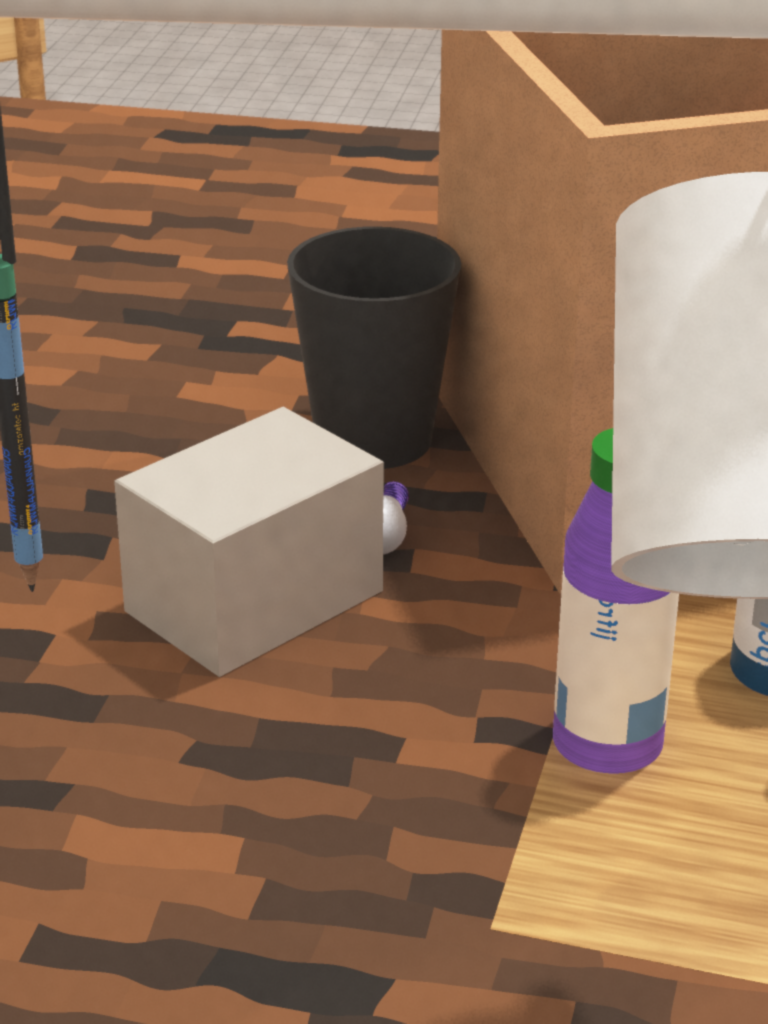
Give an estimate of the distance between the bottle located at 609,643 and the mug located at 692,389. (Unit: cm) 24.2 cm.
Find the distance between the cup located at 375,340 and the pen located at 17,435. (Unit: cm) 36.9 cm.
What distance separates the point at 470,197 from the point at 642,761, in cm? 30.3 cm.
Estimate the camera's range to the bottle located at 609,643. (Unit: cm) 77.7 cm.
